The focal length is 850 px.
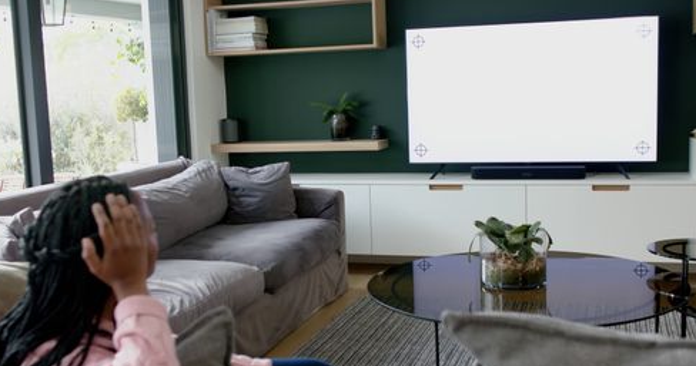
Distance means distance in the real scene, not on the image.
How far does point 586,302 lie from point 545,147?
8.25 feet

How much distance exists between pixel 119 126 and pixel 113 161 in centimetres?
23

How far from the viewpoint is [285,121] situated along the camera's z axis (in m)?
5.77

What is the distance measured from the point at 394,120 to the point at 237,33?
115cm

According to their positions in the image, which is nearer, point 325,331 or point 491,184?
point 325,331

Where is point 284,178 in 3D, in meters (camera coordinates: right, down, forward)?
(-0.34, -0.02, 4.50)

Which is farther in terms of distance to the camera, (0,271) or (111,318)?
(0,271)

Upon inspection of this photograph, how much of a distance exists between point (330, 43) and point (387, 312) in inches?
82.3

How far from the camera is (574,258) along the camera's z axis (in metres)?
3.35

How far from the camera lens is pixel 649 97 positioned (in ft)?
16.0

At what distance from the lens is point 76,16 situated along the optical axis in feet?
15.7

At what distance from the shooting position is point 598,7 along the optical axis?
5104 millimetres

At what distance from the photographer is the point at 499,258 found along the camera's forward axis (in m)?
2.88

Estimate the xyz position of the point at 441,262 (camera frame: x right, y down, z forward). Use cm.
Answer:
(37, 32, 336)

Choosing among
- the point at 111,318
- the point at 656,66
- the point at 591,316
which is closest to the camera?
the point at 111,318

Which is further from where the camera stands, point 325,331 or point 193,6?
point 193,6

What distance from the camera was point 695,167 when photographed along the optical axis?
477 cm

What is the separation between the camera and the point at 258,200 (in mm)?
4420

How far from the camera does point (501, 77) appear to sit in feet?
16.7

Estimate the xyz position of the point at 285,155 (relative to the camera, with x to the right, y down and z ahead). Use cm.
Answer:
(-43, -19, 582)

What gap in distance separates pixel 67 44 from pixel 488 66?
2406mm

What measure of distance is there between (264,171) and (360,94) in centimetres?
130

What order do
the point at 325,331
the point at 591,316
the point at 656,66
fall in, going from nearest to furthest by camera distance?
the point at 591,316 → the point at 325,331 → the point at 656,66
